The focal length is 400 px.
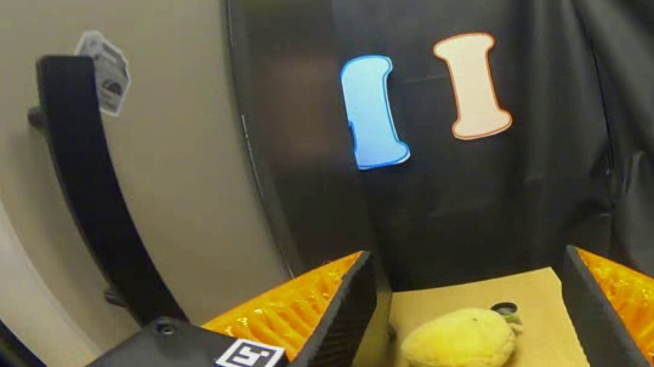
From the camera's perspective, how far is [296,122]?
1.387 feet

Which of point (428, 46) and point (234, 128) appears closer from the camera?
point (234, 128)

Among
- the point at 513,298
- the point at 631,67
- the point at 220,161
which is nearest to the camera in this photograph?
the point at 220,161

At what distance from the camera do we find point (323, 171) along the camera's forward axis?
0.496 meters

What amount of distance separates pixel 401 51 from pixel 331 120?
452 mm

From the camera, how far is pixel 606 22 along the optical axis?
0.606m

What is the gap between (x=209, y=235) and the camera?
299 mm

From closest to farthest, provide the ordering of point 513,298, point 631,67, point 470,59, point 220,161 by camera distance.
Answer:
point 220,161
point 631,67
point 513,298
point 470,59

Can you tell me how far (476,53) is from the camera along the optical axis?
86.6 cm

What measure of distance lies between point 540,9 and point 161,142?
3.174 feet

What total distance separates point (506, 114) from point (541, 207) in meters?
0.306

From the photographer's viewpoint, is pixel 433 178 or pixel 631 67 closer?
pixel 631 67

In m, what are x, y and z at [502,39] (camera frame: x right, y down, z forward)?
(0.441, -0.417, 0.847)

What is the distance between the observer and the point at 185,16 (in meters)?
0.267

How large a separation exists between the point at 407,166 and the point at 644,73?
1.968 ft

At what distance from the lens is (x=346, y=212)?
22.39 inches

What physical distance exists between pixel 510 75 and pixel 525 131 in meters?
0.174

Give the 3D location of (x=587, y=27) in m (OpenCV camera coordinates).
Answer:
(0.599, -0.405, 0.679)

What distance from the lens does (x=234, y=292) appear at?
1.029ft

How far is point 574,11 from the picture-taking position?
0.714 m

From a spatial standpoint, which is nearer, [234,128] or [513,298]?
[234,128]

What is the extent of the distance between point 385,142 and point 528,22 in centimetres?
52.8

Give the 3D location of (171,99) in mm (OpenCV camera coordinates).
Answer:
(-119, -60, 268)
